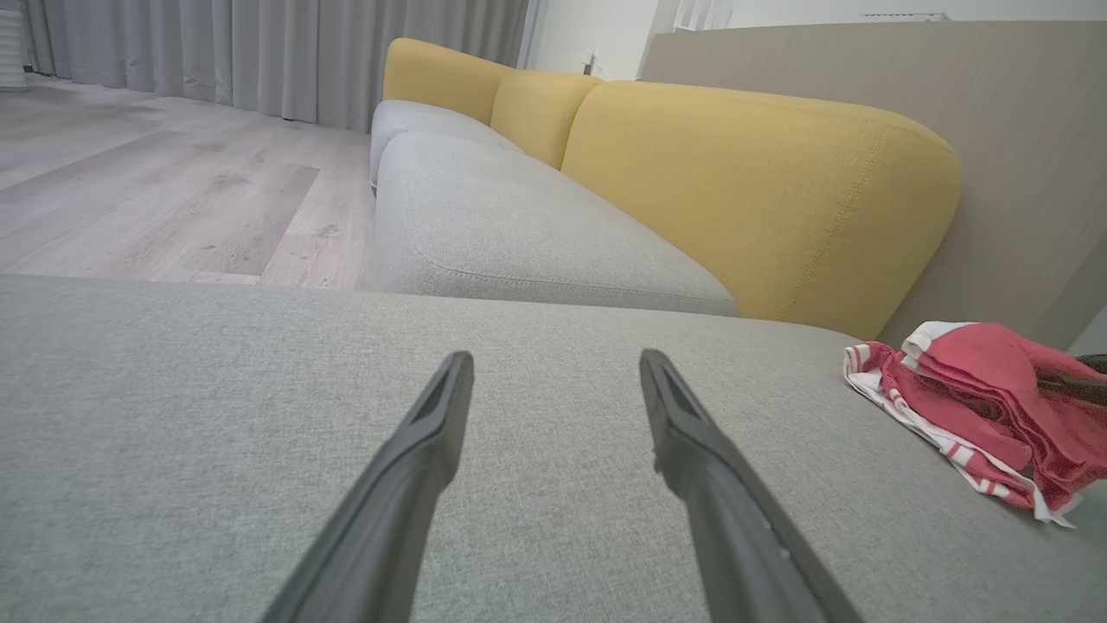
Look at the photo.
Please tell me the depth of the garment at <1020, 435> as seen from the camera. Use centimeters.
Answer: 29.5 cm
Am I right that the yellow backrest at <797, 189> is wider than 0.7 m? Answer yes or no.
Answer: no
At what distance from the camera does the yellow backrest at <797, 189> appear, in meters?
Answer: 0.684 m
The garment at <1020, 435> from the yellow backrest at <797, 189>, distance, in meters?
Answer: 0.500 m
